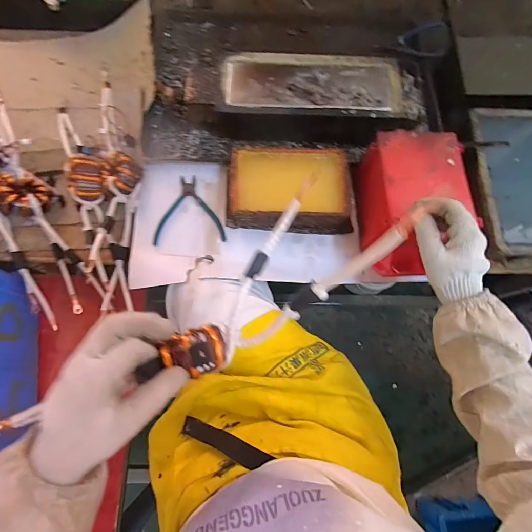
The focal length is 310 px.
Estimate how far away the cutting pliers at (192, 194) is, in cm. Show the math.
Opposite edges: (153, 237), (226, 237)
Physical span across the line of sight ~ 13.6 cm
Span in the image = 226 - 153 = 73 px
Depth = focal length * physical span / span in the image = 310 * 13.6 / 73 = 57.8 cm
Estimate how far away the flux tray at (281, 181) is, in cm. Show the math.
Opposite edges: (227, 190), (351, 190)
Physical span across the line of sight ~ 22.2 cm
Span in the image = 351 - 227 = 124 px
Depth = focal length * physical span / span in the image = 310 * 22.2 / 124 = 55.5 cm
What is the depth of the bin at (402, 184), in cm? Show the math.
Opposite edges: (411, 131), (411, 276)
Physical span across the line of sight ~ 24.3 cm
Span in the image = 276 - 131 = 145 px
Depth = focal length * physical span / span in the image = 310 * 24.3 / 145 = 52.0 cm
